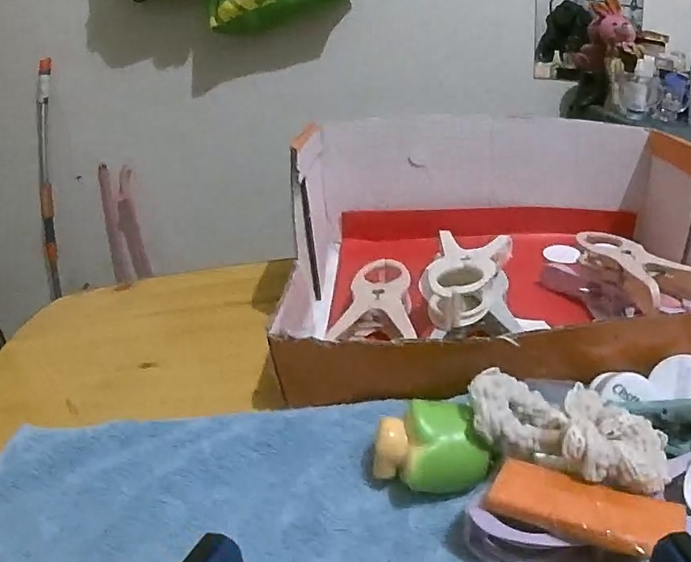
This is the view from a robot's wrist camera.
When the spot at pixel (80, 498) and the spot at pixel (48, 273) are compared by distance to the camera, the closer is the spot at pixel (80, 498).
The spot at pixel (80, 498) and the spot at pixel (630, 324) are 276 mm apart.
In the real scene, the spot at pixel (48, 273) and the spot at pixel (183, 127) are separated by 565 mm, point to point.
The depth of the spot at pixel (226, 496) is 196 mm.
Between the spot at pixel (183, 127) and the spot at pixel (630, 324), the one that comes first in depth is the spot at pixel (630, 324).
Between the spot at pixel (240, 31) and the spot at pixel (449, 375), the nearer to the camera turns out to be the spot at pixel (449, 375).
